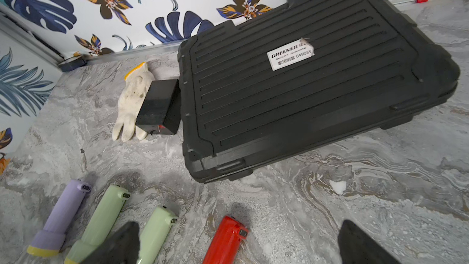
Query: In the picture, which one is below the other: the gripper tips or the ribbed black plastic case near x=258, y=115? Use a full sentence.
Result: The gripper tips appear below the ribbed black plastic case near x=258, y=115 in the picture.
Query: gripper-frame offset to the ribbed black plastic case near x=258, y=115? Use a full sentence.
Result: Measured from the fingertips in the gripper's frame, the ribbed black plastic case near x=258, y=115 lies 2.3 cm right, 3.7 cm down and 19.4 cm forward.
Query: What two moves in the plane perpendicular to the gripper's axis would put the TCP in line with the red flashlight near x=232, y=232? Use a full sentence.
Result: In the gripper's own frame, pointing the fingers straight at the red flashlight near x=232, y=232 calls for a shift of 1.2 cm left and 16.0 cm down.
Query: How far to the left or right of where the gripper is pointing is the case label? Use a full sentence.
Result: The lateral offset of the case label from the gripper fingertips is 8.2 cm right.
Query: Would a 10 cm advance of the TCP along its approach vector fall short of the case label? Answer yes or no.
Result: Yes.
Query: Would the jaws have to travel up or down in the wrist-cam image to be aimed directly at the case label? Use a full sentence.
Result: In the wrist camera image, pointing straight at the case label requires the gripper to move up.
